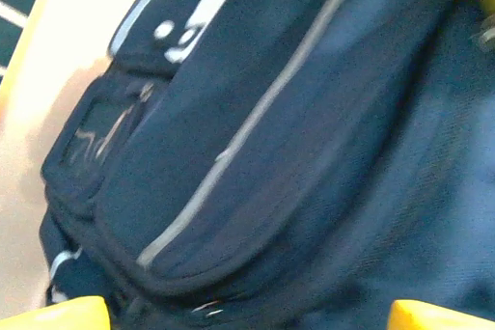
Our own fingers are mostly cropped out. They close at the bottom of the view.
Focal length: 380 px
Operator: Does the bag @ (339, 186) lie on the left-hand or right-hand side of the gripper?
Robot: right
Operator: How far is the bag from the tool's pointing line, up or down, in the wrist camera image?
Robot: up by 0.5 centimetres
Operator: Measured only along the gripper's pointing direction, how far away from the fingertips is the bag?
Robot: 6.3 centimetres
